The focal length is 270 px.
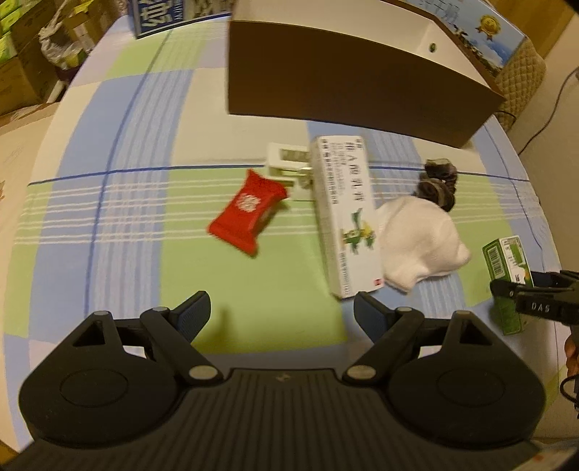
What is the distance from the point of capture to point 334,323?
21.1 centimetres

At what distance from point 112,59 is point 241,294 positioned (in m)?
0.414

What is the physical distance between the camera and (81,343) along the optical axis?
0.065m

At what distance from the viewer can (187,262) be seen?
0.213 metres

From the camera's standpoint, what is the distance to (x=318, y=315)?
0.212 meters

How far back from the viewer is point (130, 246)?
209mm

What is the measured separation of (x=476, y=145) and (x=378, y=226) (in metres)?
0.300

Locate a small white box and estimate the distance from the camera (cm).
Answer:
(286, 163), 23.9 cm

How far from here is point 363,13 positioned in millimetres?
339

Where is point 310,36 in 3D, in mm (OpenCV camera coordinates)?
(24, -170, 192)

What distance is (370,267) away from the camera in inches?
7.91

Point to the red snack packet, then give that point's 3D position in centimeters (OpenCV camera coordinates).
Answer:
[248,214], at (-2.8, -1.3, 21.5)

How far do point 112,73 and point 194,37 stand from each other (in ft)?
0.483

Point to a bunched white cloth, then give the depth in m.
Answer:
[420,239], 0.203 m

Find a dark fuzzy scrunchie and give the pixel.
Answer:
[438, 185]

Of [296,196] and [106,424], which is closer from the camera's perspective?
[106,424]

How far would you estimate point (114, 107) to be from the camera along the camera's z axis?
10.46 inches

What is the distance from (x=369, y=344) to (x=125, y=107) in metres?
0.370

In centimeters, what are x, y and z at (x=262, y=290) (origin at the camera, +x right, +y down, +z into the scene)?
(-1.7, 4.9, 21.4)

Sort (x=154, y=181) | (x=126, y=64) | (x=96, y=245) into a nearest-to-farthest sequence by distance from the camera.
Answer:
(x=96, y=245), (x=154, y=181), (x=126, y=64)

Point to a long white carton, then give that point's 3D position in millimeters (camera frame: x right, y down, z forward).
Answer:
[344,217], at (46, -9, 198)

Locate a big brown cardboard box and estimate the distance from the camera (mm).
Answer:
(326, 73), 231 mm

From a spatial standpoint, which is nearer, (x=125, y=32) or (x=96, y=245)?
(x=96, y=245)
